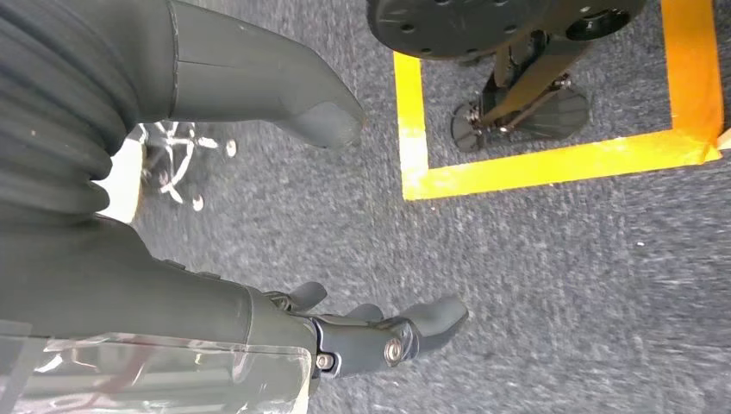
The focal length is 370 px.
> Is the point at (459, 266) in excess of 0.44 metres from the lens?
Yes.
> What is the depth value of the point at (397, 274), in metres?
0.800 metres.
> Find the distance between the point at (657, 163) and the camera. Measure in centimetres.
58.9 centimetres.
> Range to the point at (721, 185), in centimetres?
55.0 centimetres.
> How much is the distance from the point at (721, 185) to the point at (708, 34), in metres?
0.234 metres.
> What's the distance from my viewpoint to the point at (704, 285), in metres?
0.550 metres.
